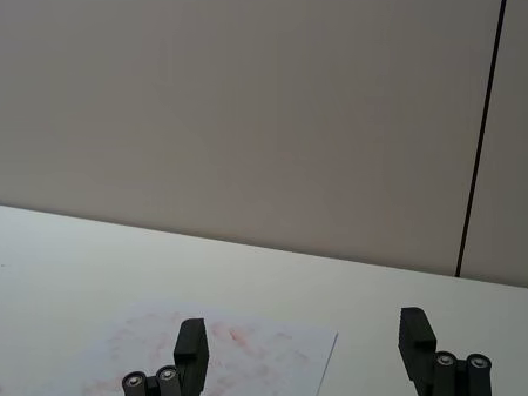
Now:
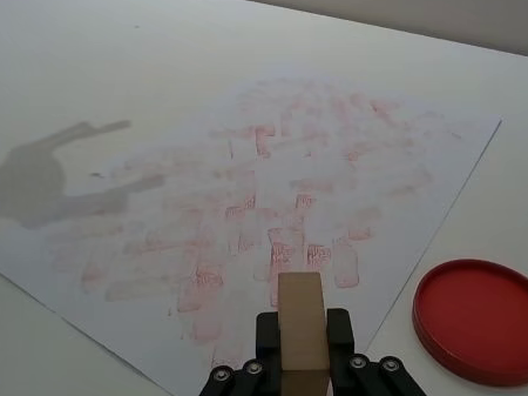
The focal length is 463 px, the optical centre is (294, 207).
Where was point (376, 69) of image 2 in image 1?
[232, 292]
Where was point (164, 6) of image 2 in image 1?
[31, 237]
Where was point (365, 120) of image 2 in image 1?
[226, 351]
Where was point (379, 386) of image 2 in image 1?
on the gripper
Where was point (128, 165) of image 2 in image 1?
out of view
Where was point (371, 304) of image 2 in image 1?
out of view
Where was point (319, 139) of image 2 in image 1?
hidden
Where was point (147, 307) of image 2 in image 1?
out of view
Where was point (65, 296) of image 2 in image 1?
out of view
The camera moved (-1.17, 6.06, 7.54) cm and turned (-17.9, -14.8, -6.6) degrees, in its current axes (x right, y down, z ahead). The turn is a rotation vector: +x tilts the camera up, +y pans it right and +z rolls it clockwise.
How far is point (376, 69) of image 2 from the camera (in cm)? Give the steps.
In image 1: (232, 292)
Lens distortion: small
Without the rotation = (232, 292) rotated by (17.9, 14.8, 6.6) degrees = (352, 145)
Shift in y = 145 - 69 = 76 px
Pixels from centre = 145 - 207 = -62 px
Depth = (focal length * move down - pixels from centre * move ahead) / shift = (463 * 6.06 - (-62) * 7.54) / 76 = (2805.78 - (-467.48)) / 76 = 3273.26 / 76 = 43.1 cm
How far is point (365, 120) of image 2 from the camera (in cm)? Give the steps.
In image 1: (226, 351)
Lens distortion: small
Without the rotation = (226, 351) rotated by (17.9, 14.8, 6.6) degrees = (340, 200)
Shift in y = 200 - 120 = 80 px
Pixels from centre = 200 - 207 = -7 px
Depth = (focal length * move down - pixels from centre * move ahead) / shift = (463 * 6.06 - (-7) * 7.54) / 80 = (2805.78 - (-52.78)) / 80 = 2858.56 / 80 = 35.7 cm
